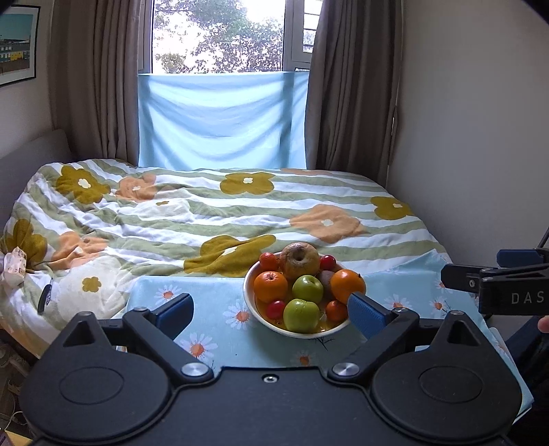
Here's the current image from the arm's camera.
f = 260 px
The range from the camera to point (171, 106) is 1.38 m.
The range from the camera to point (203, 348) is 0.35 m.
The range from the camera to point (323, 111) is 1.39 m.
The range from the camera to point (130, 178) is 1.22 m.
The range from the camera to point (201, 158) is 1.58 m.
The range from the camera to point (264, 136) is 1.57 m.
